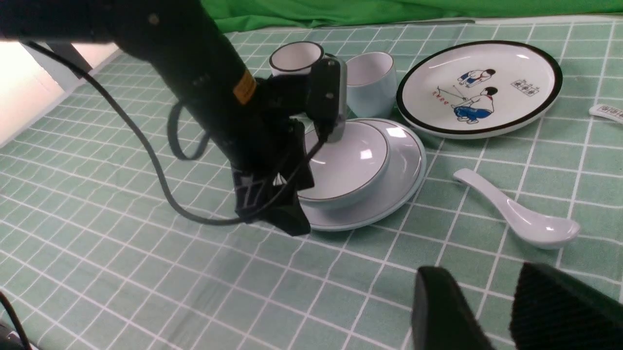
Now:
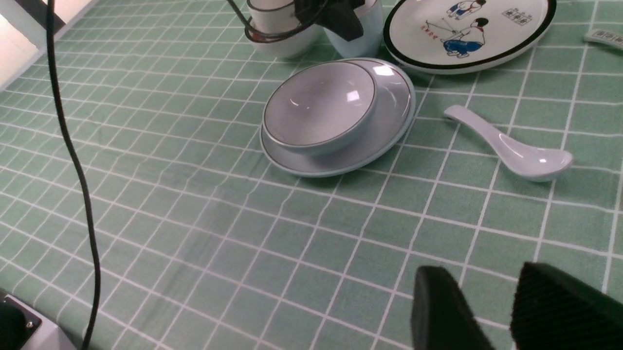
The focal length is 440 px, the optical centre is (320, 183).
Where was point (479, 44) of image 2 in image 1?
[488, 112]
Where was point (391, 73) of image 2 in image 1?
[403, 134]
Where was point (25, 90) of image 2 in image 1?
[48, 129]
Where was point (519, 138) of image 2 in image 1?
[527, 205]
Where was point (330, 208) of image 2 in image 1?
[339, 262]
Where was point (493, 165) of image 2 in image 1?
[501, 230]
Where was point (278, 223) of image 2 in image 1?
[287, 275]
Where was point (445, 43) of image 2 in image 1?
[455, 108]
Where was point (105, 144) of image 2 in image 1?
[122, 186]
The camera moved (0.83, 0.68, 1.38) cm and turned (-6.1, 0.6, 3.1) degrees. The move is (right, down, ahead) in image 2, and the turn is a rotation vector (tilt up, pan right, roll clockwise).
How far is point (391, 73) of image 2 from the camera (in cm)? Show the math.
Match in image 1: (403, 134)
Lens distortion: small
Without the rotation = (403, 134) rotated by (6.1, -0.6, -3.1) degrees = (396, 82)
Disparity in y = 82 - 73 = 9 px, too small to triangulate
Depth ≈ 50.7 cm
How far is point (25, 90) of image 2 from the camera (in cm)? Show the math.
Match in image 1: (48, 129)
Lens distortion: small
Without the rotation = (48, 129) rotated by (6.1, -0.6, -3.1) degrees = (33, 96)
Disparity in x = 33 - 25 = 8 px, too small to triangulate
Depth ≈ 85.5 cm
